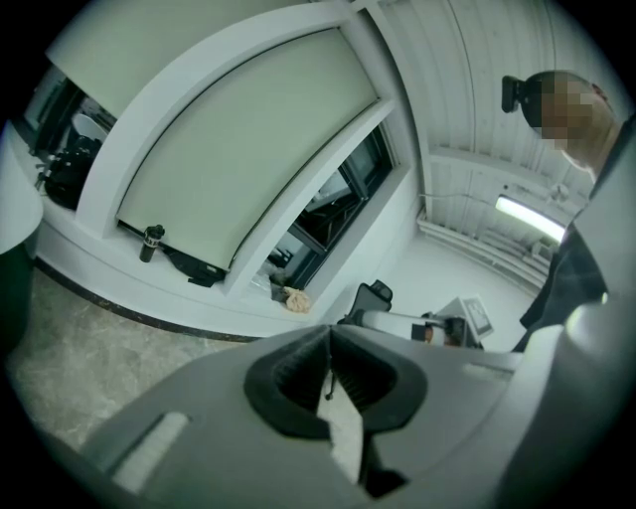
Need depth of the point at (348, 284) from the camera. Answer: ~1.63 m
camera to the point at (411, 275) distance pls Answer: ~2.27 m
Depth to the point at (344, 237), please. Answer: ~1.53 m
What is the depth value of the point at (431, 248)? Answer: ~2.25 m
